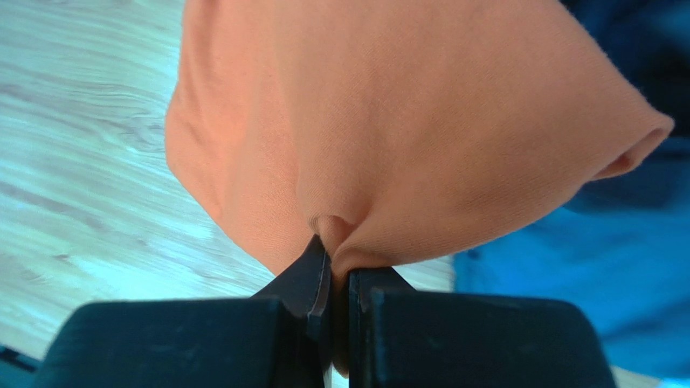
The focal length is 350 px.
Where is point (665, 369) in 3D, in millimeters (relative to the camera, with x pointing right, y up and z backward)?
(190, -103, -202)

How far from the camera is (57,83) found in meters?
0.256

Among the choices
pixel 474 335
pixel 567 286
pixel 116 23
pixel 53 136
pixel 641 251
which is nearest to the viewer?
pixel 474 335

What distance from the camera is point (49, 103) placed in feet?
0.869

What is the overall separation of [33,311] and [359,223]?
1.582 ft

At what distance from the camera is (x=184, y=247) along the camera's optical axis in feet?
0.977

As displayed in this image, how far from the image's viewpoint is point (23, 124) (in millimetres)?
281

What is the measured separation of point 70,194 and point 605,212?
1.282 ft

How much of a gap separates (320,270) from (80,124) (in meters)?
0.272

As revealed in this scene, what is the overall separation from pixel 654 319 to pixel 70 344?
0.867 ft

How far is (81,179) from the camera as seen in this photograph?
29.3 cm

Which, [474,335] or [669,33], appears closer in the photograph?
[474,335]

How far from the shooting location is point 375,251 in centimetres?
10.4

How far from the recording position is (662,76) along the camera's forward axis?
5.92 inches

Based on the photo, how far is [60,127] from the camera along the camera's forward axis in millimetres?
273

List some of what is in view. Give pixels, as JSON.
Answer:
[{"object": "orange t-shirt", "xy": [405, 121]}]

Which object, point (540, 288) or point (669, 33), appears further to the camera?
point (540, 288)

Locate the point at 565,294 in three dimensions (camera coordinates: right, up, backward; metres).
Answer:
(0.133, -0.060, -0.204)
